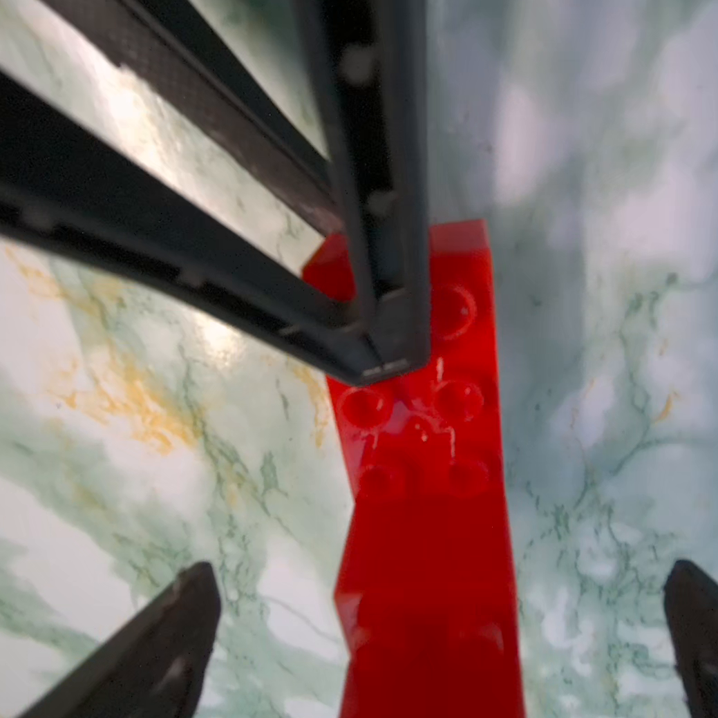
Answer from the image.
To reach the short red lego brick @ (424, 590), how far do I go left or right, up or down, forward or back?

It's 0.0 inches left, 0.7 inches up and 0.5 inches back.

